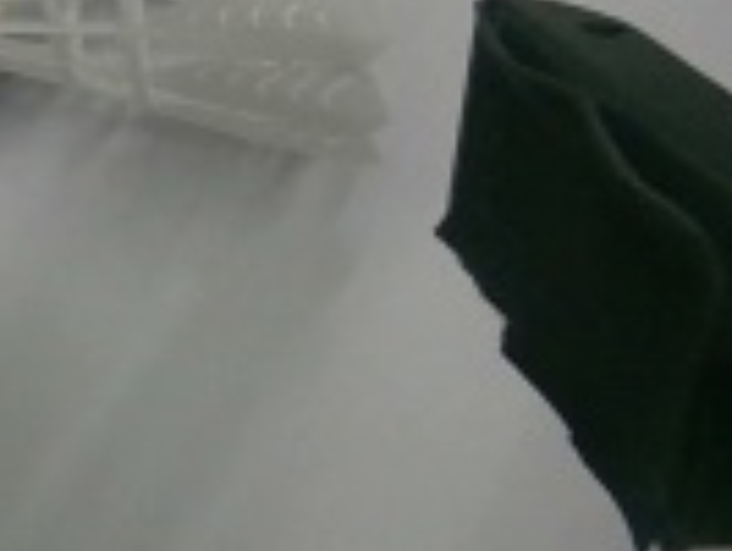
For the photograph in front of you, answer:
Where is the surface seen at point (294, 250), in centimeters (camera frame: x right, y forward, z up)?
(-1.2, 19.4, 0.4)

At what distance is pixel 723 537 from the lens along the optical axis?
0.09 m

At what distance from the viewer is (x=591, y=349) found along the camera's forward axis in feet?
0.32

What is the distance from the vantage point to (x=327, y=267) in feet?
0.64

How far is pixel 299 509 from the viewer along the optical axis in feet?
0.60

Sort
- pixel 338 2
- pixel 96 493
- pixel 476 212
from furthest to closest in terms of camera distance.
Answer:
1. pixel 96 493
2. pixel 338 2
3. pixel 476 212

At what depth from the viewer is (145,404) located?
0.18 meters

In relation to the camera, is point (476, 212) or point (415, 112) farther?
point (415, 112)

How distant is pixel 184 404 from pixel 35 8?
0.06m

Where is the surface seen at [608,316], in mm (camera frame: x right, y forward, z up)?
(17, 94, -3)

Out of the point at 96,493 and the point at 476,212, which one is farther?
the point at 96,493

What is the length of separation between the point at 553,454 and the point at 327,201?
0.05 metres

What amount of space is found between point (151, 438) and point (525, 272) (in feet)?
0.29

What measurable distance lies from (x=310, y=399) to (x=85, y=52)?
0.207 ft

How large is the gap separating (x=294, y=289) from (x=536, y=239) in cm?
9.5

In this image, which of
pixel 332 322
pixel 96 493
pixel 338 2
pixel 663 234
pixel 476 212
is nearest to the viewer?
pixel 663 234

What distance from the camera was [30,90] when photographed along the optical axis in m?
0.19

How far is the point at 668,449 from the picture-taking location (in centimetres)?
9.1

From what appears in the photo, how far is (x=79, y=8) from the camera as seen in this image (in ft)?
0.52

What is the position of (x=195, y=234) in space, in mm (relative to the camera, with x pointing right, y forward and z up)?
(-27, 190, 6)

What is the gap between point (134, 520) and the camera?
0.569 ft

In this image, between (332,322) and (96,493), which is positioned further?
(332,322)
